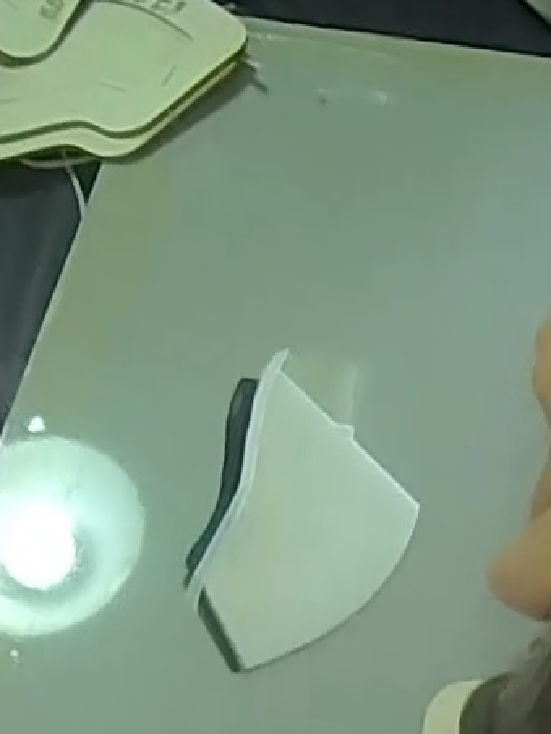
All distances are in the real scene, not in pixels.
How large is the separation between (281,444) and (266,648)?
0.062 metres

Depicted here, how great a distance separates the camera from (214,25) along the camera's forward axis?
40.0cm

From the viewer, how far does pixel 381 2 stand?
46.9cm

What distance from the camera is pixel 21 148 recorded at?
37.7 cm

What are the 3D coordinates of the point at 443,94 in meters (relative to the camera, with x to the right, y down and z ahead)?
(0.066, -0.108, 0.400)

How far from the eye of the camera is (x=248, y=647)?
27.1 cm

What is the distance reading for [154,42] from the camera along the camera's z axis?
40.0 centimetres

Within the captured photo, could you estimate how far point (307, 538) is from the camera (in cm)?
28.9

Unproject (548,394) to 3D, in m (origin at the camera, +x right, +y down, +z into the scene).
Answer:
(0.067, 0.007, 0.246)

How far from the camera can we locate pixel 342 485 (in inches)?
11.75

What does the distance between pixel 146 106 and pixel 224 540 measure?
7.12 inches

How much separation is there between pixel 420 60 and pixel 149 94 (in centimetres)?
11.0

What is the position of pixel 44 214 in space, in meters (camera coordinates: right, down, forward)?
(-0.089, -0.059, 0.380)

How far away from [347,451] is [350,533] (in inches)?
1.06

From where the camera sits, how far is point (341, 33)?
41.2 centimetres

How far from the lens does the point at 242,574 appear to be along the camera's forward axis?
282 millimetres

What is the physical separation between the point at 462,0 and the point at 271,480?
286mm

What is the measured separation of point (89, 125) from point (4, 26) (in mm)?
66
